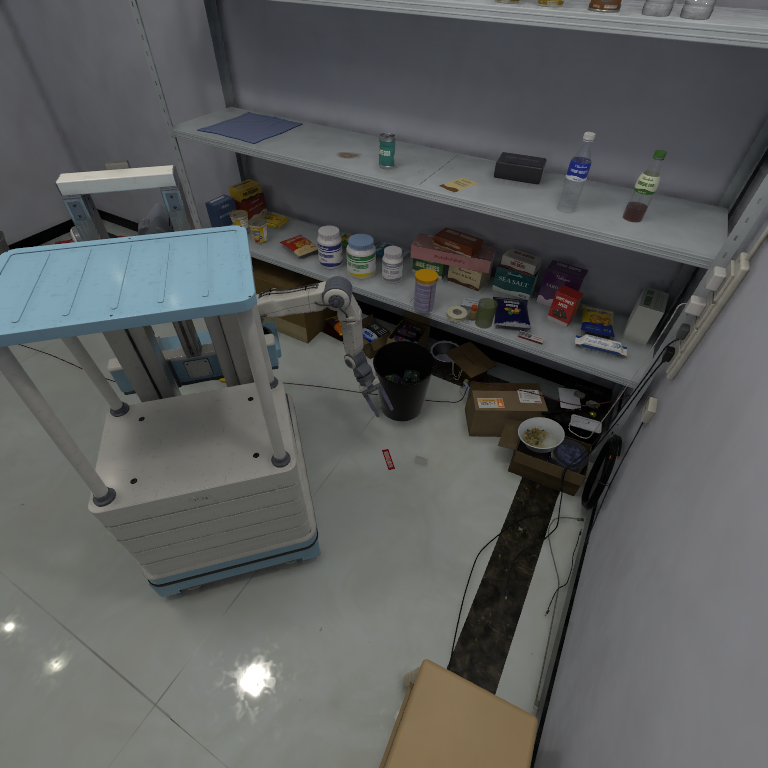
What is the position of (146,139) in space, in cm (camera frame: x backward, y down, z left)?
(-268.2, -148.8, 144.6)

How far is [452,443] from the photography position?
2.015 meters

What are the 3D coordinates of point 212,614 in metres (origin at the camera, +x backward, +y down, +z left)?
(-1.496, 0.783, 0.582)

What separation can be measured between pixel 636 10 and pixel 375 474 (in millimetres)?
1682

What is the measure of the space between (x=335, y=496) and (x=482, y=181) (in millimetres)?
1339

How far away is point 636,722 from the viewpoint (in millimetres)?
743

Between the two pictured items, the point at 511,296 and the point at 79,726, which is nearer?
the point at 79,726

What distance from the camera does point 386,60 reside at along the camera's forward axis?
173.9 centimetres

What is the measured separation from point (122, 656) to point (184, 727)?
0.310 metres

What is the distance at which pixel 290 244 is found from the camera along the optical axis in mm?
2177

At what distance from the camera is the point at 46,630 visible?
1453 mm

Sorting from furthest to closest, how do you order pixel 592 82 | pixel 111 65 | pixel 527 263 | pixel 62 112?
pixel 62 112, pixel 111 65, pixel 527 263, pixel 592 82

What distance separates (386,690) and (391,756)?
48.5 cm

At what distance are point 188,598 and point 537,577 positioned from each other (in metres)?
1.240

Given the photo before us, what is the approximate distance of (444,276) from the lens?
2072mm

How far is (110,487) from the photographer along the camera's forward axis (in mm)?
1132

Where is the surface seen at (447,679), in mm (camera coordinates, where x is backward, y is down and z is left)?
(-998, 669, -144)

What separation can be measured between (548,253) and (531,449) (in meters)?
0.844

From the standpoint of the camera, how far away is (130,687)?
1349mm

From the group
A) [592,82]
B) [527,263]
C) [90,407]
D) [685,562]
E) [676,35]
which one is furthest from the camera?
[90,407]

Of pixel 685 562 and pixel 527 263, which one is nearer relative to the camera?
pixel 685 562

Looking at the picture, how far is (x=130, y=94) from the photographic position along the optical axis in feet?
8.259

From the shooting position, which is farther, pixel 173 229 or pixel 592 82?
pixel 592 82
